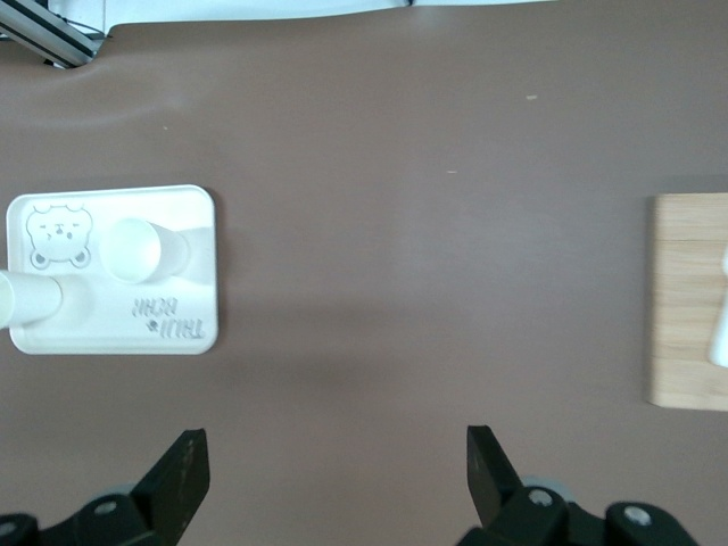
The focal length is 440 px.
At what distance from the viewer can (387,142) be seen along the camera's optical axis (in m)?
0.543

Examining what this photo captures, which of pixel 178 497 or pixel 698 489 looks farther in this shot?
pixel 698 489

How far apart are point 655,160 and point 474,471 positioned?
505 mm

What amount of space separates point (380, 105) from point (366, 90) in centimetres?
2.6

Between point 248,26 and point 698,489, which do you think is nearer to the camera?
point 698,489

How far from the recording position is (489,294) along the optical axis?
52.7 centimetres

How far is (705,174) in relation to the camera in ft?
1.612

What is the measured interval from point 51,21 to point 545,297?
68.0 centimetres

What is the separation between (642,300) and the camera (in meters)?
0.502

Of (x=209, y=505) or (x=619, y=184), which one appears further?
(x=209, y=505)

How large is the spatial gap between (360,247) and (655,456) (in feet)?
1.381

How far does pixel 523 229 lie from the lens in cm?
52.1

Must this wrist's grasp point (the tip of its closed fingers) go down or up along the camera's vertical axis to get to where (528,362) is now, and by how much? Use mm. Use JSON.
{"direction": "down", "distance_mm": 44}

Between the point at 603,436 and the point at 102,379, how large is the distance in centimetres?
64.8

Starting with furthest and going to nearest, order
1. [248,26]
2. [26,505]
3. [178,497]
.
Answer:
[26,505] → [248,26] → [178,497]

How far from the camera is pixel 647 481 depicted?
1.647 ft

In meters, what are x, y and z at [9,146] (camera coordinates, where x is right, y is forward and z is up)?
(-0.507, 0.620, 0.183)

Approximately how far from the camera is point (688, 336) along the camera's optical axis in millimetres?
483

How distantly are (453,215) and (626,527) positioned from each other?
0.461 meters

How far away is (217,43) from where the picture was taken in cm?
57.4

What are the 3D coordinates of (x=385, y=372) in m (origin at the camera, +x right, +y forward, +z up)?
(0.023, 0.546, -0.121)

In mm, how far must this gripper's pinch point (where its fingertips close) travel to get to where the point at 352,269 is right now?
393

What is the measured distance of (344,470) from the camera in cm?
55.4

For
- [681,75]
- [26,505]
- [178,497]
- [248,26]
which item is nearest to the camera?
[178,497]

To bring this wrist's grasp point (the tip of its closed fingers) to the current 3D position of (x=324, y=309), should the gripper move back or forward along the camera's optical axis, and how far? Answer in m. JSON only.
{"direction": "forward", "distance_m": 0.392}

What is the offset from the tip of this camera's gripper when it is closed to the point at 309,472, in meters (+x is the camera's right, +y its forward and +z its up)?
(-0.062, 0.396, -0.193)

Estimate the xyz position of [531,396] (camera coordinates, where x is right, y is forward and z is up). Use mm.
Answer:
(196, 520, -144)
